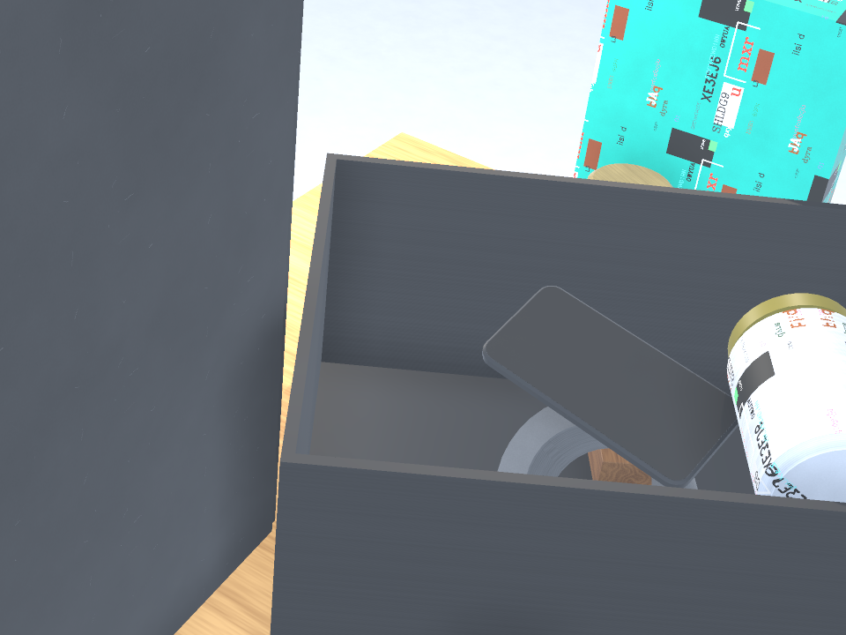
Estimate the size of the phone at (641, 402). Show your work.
Real span ≈ 14.7 cm
Opposite edges: (513, 315), (714, 452)
Span in the image = sqrt((714 - 513)^2 + (452 - 315)^2) = 243 px
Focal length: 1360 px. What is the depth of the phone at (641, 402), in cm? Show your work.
Depth = focal length * real span / span in the image = 1360 * 14.7 / 243 = 82.3 cm
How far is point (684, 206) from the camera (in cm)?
89.8
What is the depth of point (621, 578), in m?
0.69
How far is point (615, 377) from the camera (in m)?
0.80
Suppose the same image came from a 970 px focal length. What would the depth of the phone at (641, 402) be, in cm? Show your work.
Depth = focal length * real span / span in the image = 970 * 14.7 / 243 = 58.7 cm
